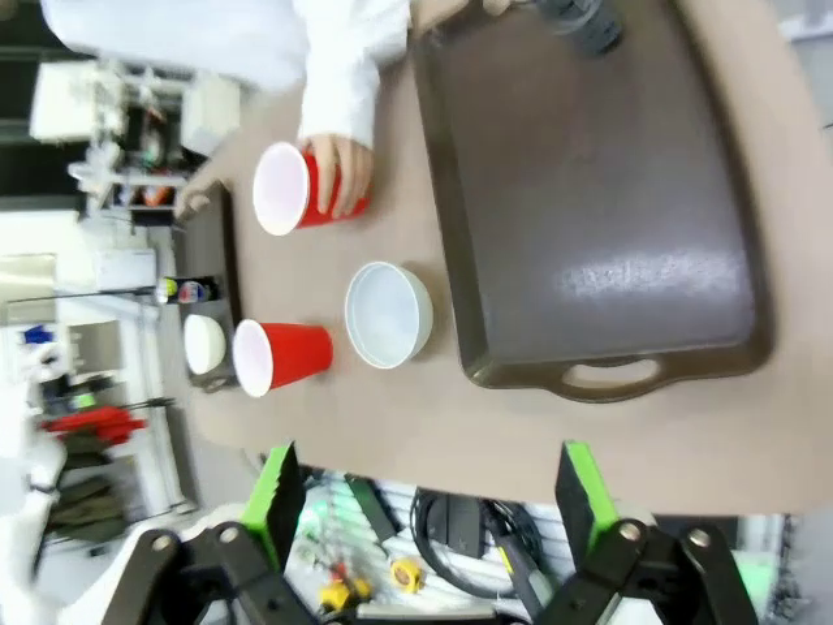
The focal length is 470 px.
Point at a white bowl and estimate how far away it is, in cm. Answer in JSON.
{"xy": [388, 311], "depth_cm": 55.0}
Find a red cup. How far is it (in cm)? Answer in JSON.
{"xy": [276, 354], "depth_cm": 54.7}
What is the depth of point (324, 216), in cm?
50.6
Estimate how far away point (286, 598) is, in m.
0.081
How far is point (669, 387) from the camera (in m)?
0.342
